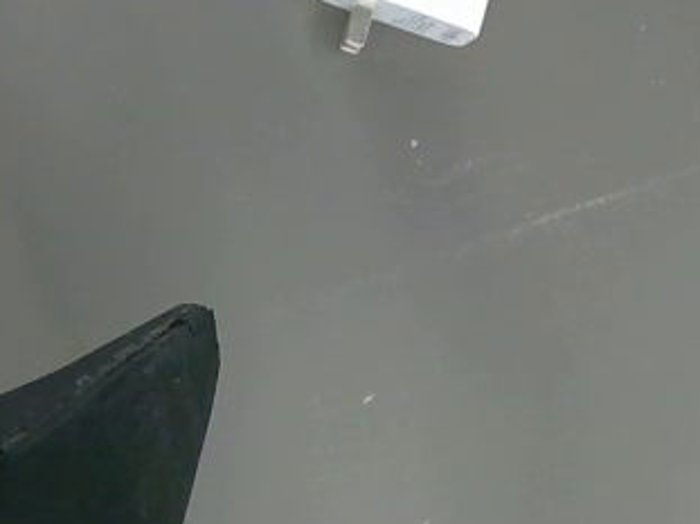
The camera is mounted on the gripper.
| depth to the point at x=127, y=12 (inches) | 11.7 |
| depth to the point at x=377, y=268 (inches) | 12.5 |
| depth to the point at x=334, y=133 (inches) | 12.2 |
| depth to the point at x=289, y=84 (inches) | 12.1 |
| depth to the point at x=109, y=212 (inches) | 11.9 |
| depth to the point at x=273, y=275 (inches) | 12.3 |
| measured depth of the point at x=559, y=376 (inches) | 12.9 |
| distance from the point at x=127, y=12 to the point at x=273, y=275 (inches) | 4.0 |
